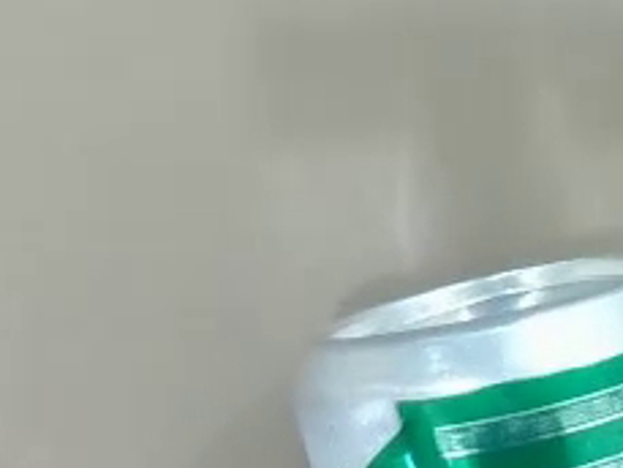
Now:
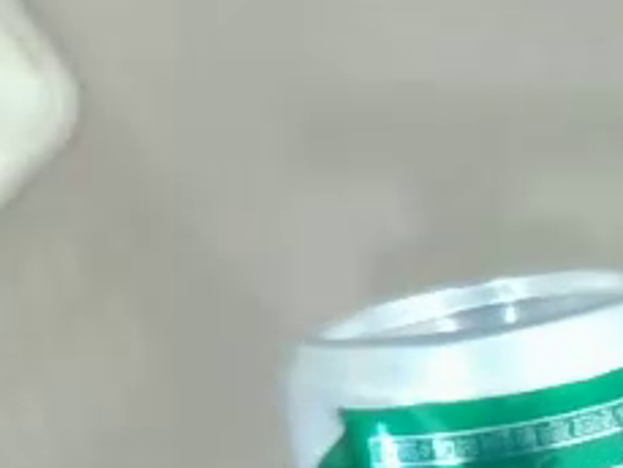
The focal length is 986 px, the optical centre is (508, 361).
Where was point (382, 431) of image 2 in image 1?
moved
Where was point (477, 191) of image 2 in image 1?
[235, 160]
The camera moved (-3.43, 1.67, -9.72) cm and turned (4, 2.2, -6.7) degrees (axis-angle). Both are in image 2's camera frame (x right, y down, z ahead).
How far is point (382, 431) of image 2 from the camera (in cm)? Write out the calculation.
In image 1: it moved, so can't triangulate
Estimated depth ≈ 10.6 cm
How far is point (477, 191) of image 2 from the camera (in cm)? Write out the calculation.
In image 1: (235, 160)
Lens distortion: too large to triangulate
Estimated depth ≈ 23.5 cm
